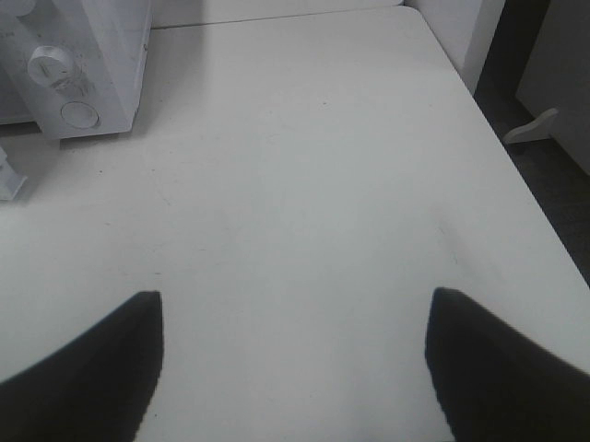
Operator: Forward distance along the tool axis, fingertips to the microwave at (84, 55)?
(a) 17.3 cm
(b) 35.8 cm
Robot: (b)
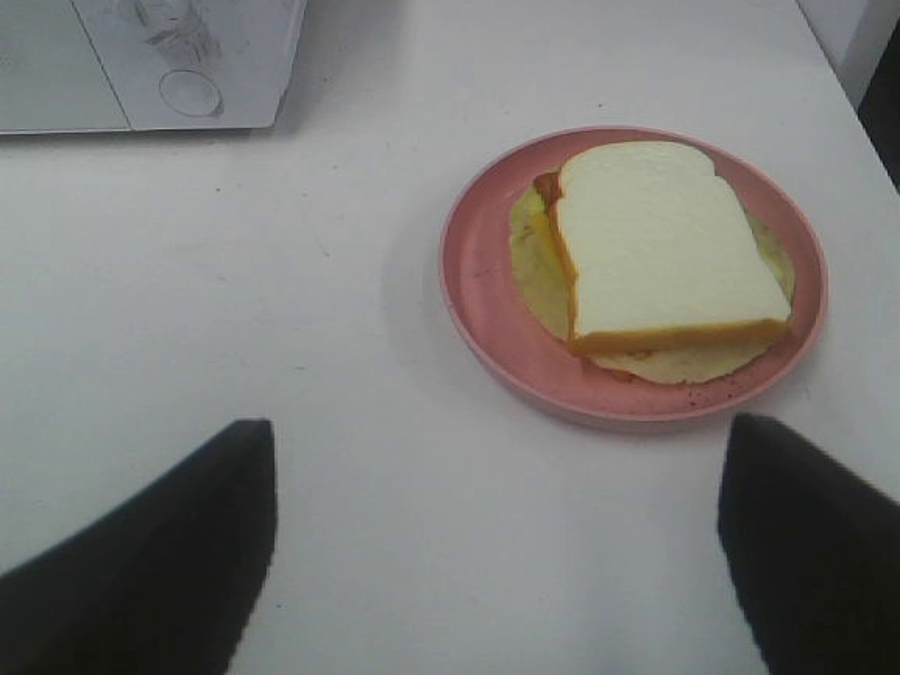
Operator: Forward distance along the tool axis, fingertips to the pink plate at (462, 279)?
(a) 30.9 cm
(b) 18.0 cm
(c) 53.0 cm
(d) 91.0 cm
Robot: (a)
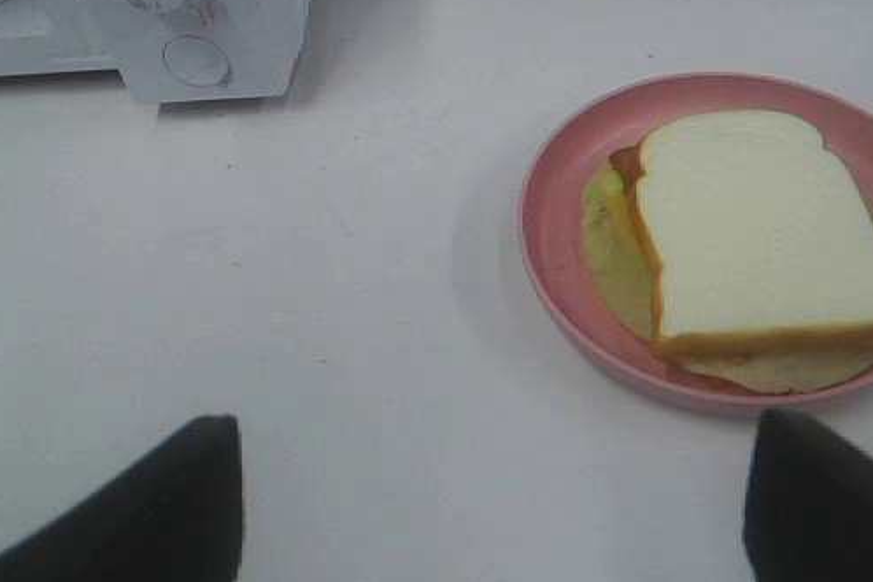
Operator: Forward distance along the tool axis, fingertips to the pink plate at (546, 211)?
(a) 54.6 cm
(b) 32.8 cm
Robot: (b)
